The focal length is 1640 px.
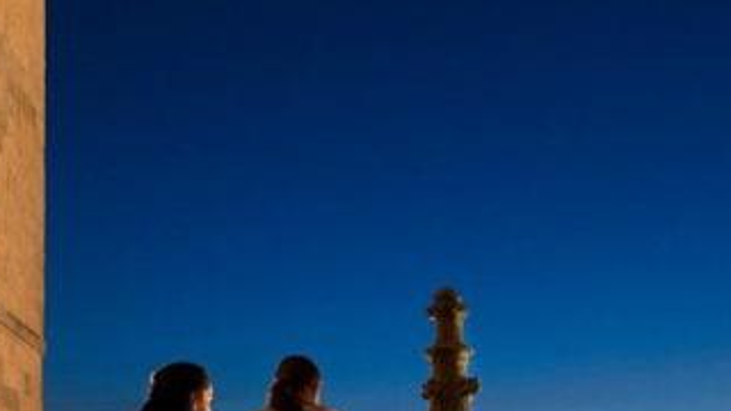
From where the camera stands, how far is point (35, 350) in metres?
19.9

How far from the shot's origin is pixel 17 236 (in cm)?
1900

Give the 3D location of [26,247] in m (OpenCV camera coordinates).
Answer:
(-4.01, 0.50, 19.54)

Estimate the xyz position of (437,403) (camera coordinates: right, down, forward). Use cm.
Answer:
(35, 95, 788)

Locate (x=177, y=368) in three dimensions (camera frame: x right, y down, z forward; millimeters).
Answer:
(-777, 674, 6785)

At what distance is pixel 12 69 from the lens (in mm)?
19054

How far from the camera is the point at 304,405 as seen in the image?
22.7ft

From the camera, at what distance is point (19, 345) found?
18.9 meters

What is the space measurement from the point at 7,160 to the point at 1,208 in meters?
0.73

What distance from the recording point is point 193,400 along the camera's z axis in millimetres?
6837

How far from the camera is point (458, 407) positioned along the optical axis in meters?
7.88

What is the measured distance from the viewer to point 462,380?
7938 mm

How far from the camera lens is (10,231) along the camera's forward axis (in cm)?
1863
